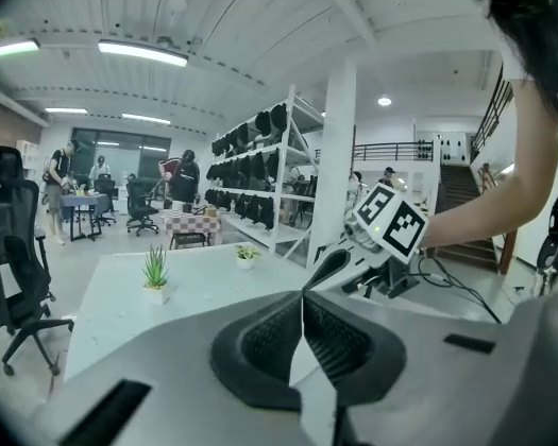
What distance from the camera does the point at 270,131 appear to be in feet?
4.731

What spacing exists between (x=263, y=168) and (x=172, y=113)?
163.54 inches

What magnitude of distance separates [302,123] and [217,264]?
1747 millimetres

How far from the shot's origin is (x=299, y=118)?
1501 millimetres

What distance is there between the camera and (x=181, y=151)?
4.636 metres

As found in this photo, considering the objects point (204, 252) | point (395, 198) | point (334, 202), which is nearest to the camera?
point (395, 198)

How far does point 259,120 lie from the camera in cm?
138.3

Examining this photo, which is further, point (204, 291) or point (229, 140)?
point (229, 140)

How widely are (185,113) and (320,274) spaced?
509.6cm

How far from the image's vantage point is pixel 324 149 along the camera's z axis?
148.2 cm

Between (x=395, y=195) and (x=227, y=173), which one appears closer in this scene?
(x=395, y=195)

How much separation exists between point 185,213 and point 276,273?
1954 millimetres

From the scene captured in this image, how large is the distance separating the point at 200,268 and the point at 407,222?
0.570m

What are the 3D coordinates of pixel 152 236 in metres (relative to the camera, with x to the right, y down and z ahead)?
(-2.545, 0.300, 2.850)

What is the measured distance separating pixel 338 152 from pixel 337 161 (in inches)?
3.92

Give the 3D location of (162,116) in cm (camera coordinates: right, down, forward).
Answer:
(-342.8, -293.2, 353.2)

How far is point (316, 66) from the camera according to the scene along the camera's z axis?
1.654 metres

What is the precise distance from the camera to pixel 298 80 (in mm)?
2032

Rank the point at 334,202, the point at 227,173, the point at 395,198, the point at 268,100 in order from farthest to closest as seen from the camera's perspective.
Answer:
1. the point at 268,100
2. the point at 227,173
3. the point at 334,202
4. the point at 395,198

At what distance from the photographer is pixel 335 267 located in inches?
9.37

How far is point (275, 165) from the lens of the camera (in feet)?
4.338

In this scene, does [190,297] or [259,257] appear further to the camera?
[259,257]

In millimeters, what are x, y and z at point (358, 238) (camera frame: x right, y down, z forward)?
(110, 23, 206)
